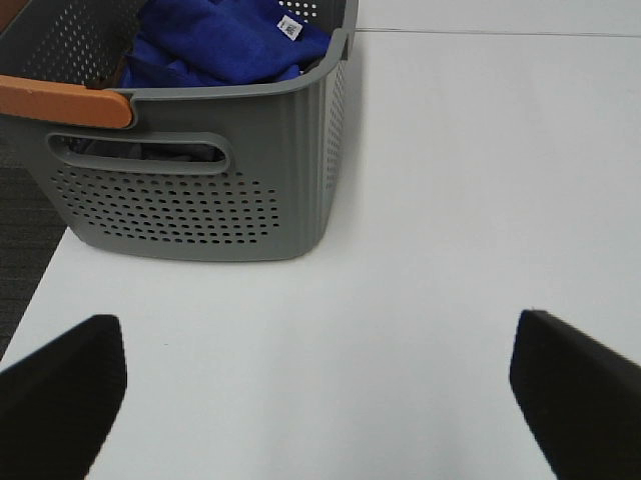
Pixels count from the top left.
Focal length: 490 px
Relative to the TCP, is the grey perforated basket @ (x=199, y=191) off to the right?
no
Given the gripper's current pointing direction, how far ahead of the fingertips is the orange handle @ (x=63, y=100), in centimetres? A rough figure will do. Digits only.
19
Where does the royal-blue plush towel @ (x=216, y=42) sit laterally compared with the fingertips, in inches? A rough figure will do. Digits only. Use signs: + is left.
4
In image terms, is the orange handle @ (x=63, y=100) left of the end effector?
yes
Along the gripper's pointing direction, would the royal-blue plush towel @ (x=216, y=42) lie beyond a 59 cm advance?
no
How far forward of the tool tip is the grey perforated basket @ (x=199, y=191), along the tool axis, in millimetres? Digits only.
238
